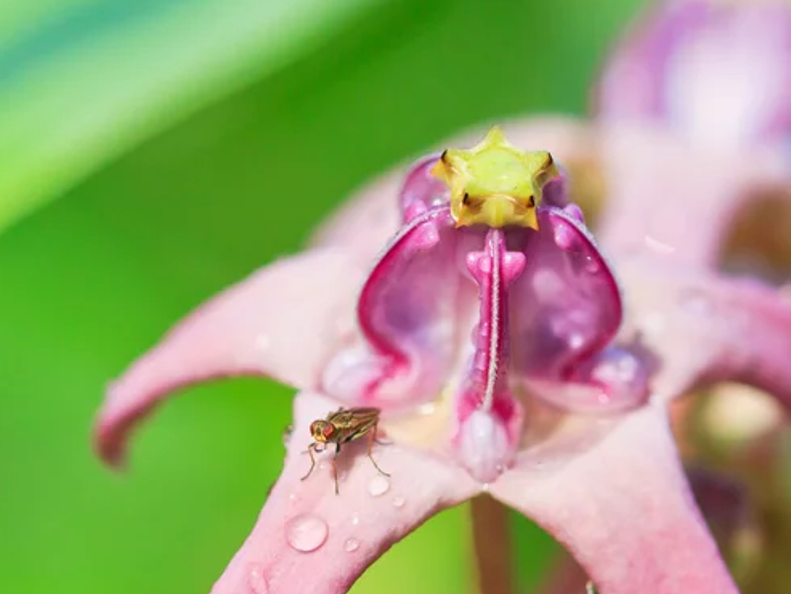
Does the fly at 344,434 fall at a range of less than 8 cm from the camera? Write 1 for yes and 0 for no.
0

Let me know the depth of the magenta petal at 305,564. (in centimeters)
12.6 cm

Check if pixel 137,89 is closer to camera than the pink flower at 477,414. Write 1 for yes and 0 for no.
0

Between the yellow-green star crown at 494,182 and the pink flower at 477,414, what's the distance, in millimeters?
13 mm

